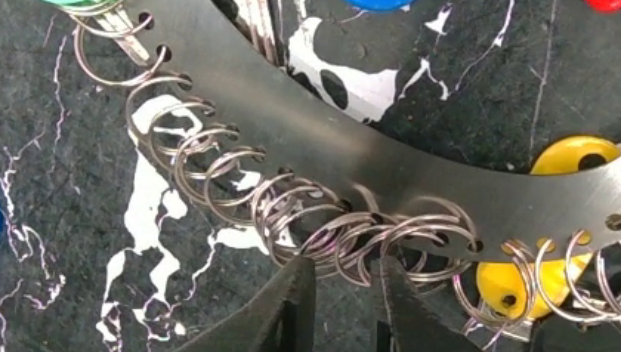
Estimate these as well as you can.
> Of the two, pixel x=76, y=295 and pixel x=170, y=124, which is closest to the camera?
pixel x=170, y=124
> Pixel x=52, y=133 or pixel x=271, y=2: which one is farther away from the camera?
pixel x=52, y=133
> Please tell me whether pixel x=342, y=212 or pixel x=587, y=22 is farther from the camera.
pixel x=342, y=212
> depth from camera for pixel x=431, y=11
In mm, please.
136
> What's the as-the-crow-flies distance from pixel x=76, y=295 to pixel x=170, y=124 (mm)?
74
